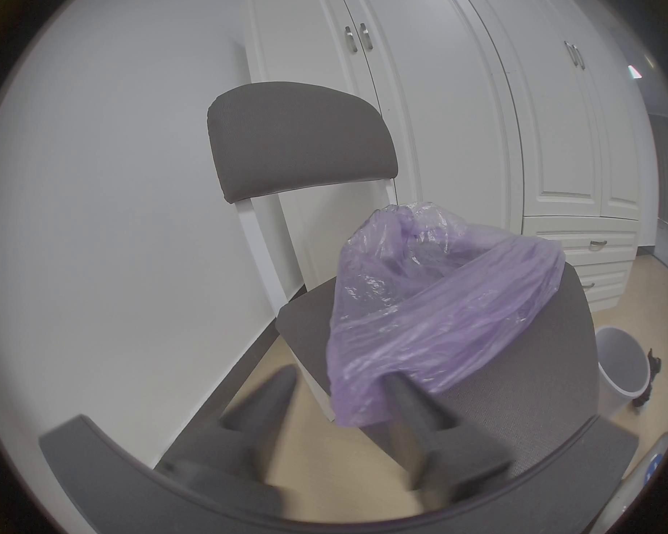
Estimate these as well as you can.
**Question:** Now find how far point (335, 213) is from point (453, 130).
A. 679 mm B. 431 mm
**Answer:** B

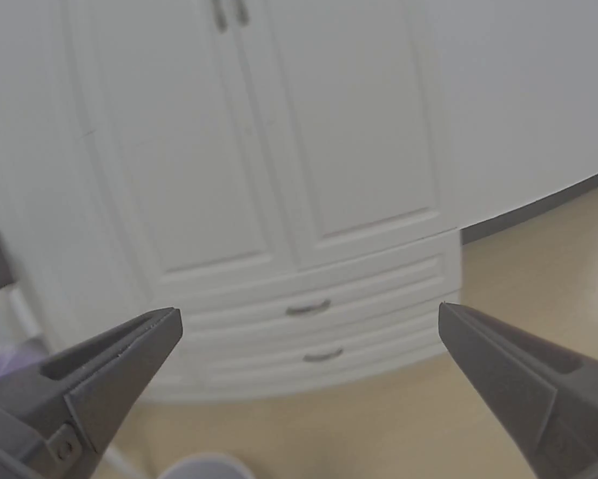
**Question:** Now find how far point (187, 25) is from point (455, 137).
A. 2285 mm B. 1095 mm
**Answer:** B

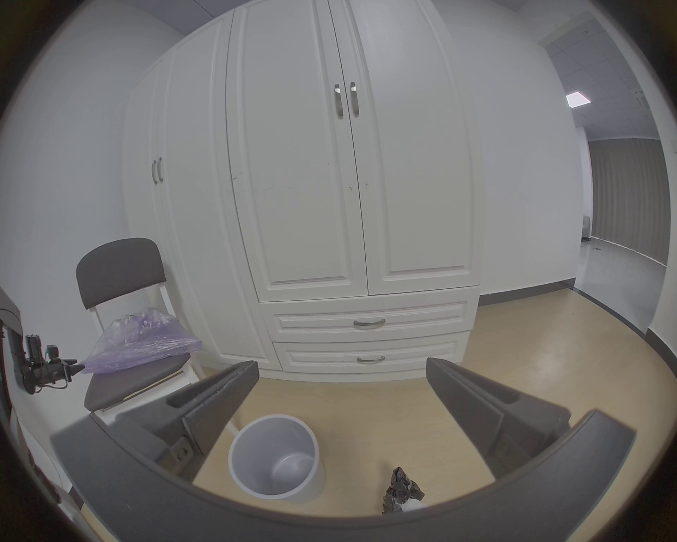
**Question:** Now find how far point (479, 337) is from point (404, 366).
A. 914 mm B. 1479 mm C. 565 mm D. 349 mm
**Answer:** C

